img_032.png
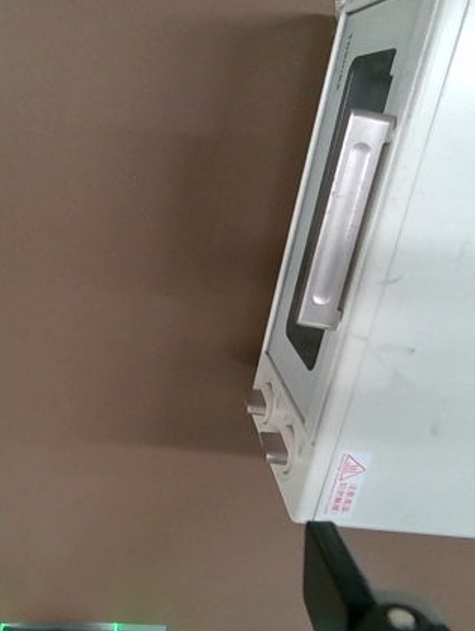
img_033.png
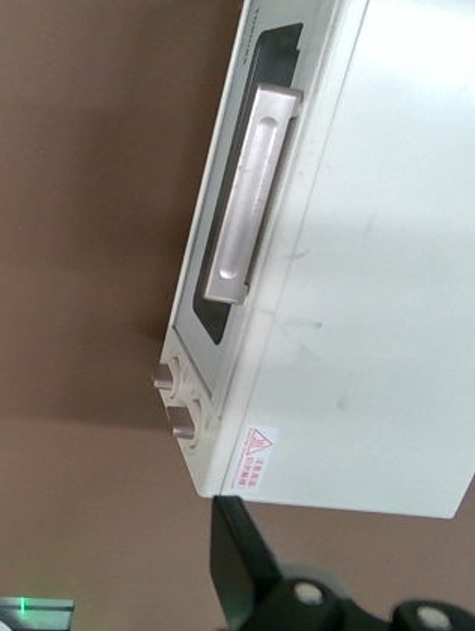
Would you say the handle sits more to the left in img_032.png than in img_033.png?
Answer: no
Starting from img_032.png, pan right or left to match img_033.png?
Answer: right
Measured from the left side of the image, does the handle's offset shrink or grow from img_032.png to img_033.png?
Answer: shrink
